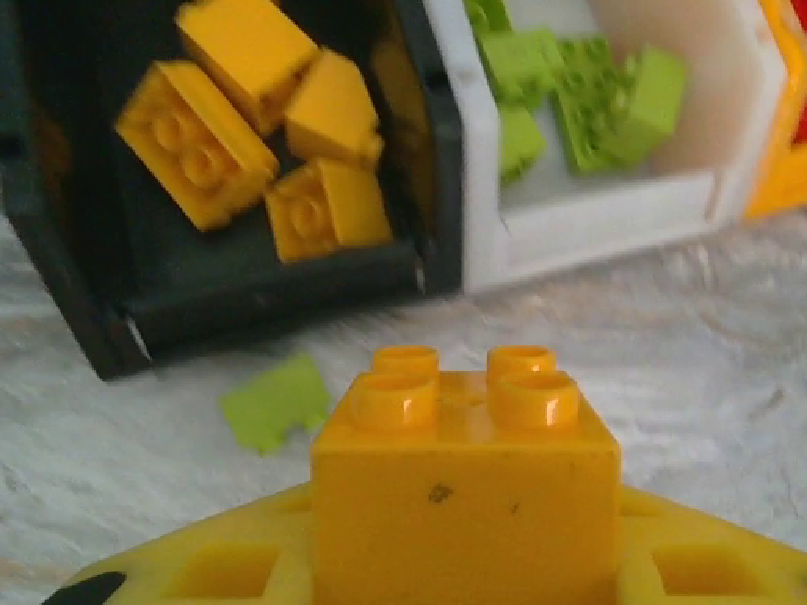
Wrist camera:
- the yellow brick at [191, 140] span: 54mm
- the yellow brick at [191, 140] width: 37mm
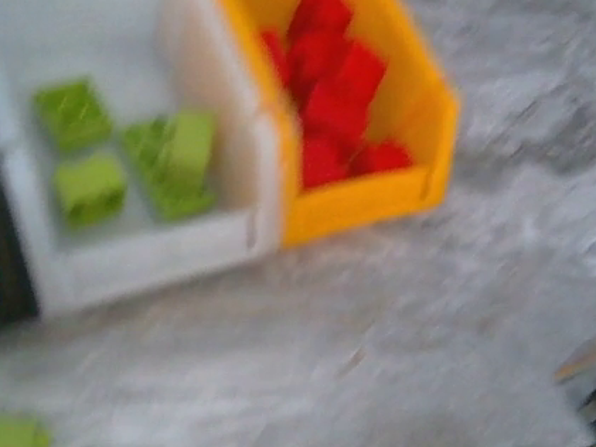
- the green brick at [89, 186] width: 34mm
